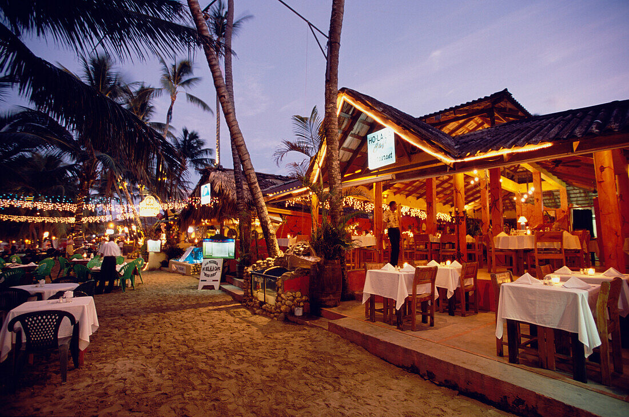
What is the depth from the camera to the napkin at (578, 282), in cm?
350.7
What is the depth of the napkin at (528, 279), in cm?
378.3
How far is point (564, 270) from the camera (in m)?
4.725
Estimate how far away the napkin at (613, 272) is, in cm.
435.9
